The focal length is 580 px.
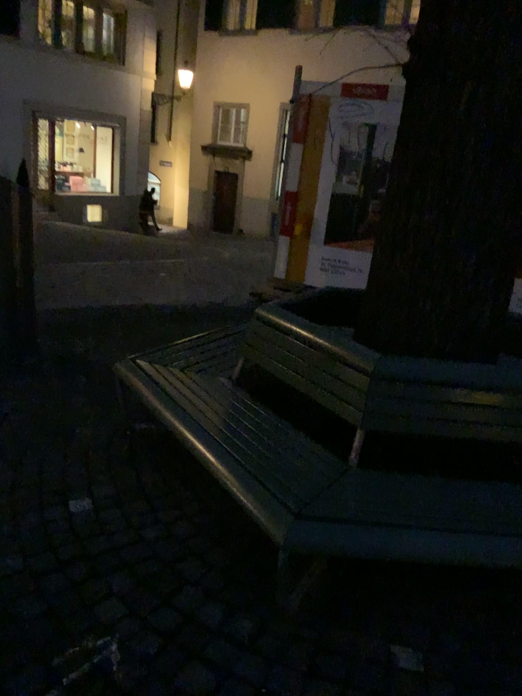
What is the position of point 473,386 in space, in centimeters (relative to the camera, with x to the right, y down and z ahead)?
(74, 16, 201)

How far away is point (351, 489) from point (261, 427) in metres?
0.49

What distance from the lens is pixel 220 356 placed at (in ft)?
10.1

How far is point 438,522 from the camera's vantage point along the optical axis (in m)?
1.69

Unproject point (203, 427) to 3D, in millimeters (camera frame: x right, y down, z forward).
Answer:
(-203, 313, 2088)

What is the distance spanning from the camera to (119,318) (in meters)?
4.77

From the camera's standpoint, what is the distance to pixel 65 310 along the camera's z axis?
15.6 ft

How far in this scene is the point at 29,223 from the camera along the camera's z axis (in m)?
3.55

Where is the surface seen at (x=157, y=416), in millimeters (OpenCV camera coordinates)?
(-401, 297, 2266)

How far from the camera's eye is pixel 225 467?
1.86m

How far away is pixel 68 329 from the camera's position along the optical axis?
14.3ft

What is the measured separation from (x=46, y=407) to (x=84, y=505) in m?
1.00

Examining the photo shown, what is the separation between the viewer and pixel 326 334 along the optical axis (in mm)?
2396

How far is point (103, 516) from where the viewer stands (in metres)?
2.15
